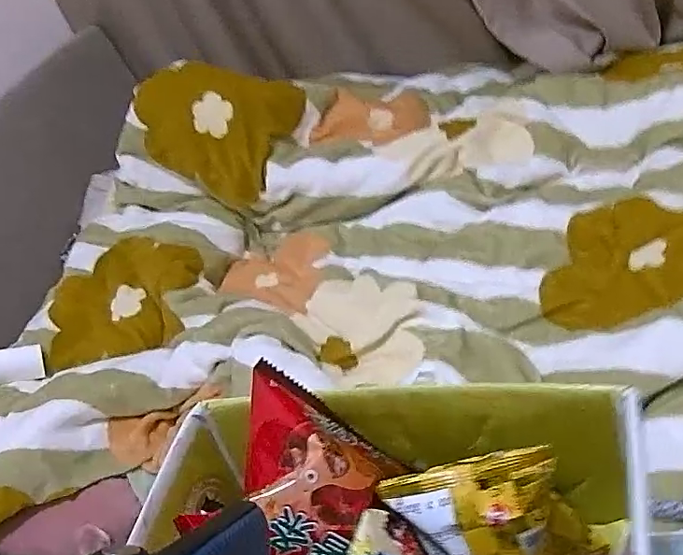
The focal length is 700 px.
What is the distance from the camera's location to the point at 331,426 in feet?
1.086

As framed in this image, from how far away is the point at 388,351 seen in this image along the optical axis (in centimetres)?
81.8

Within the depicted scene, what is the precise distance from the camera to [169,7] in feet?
4.785

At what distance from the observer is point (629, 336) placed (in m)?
0.672

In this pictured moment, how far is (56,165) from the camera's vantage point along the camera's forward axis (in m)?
1.339

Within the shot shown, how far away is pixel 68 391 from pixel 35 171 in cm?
61.1

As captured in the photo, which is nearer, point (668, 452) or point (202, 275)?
point (668, 452)

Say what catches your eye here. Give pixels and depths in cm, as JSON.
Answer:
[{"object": "red bag", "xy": [308, 480], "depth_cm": 29.8}, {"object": "floral striped duvet", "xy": [663, 191], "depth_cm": 81.7}, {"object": "yellow packet", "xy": [495, 508], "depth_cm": 29.0}, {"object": "white roll", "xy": [5, 365], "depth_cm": 96.5}]

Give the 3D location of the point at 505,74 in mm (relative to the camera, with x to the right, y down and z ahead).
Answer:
(291, -383, 1235)

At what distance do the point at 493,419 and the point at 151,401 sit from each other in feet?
2.063

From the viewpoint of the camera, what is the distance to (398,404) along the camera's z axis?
34.8 centimetres

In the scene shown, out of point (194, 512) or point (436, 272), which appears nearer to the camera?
point (194, 512)

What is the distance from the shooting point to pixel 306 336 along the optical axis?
34.30 inches

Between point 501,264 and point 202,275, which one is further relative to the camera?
point 202,275

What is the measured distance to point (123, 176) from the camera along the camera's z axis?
1.240 m

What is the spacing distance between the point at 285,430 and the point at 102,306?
816mm

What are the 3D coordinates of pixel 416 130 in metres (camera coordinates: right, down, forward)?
(0.117, -0.242, 1.124)

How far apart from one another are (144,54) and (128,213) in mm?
526
